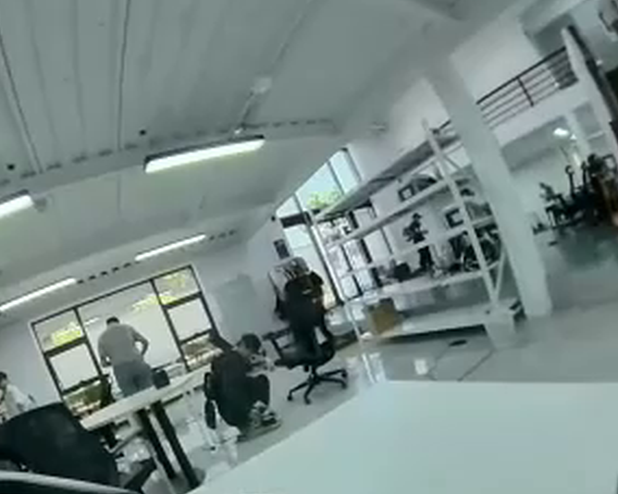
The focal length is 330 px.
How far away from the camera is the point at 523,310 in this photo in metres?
2.887

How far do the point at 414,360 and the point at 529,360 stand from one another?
1.099 m

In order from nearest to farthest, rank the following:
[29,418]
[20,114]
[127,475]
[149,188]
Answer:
1. [29,418]
2. [127,475]
3. [20,114]
4. [149,188]

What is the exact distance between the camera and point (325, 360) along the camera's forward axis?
2785 mm

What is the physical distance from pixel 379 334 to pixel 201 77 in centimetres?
313.9

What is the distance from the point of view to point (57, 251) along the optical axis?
12.028ft

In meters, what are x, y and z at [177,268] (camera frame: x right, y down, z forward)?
(-1.816, 0.248, 4.362)

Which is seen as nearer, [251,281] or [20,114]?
[20,114]

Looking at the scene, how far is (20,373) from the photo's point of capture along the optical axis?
3269mm

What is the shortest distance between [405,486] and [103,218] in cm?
432.3

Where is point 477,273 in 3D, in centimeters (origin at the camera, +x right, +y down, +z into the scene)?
(141.3, 16.6, 268.2)

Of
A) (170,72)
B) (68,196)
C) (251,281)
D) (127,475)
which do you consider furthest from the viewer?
(251,281)

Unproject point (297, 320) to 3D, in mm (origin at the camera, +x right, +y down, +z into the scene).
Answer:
(-97, 637, 2816)

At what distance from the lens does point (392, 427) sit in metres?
0.381

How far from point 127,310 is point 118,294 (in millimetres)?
247

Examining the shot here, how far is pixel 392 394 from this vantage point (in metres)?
0.479

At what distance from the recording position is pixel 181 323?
13.931 feet

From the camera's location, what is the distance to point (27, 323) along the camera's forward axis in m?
3.509

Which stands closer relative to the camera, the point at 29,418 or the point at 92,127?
the point at 29,418

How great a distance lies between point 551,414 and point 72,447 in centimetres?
158.7

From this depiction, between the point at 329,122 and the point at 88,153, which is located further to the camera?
the point at 329,122

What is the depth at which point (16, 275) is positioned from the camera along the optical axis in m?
3.328

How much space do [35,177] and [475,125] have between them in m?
3.820
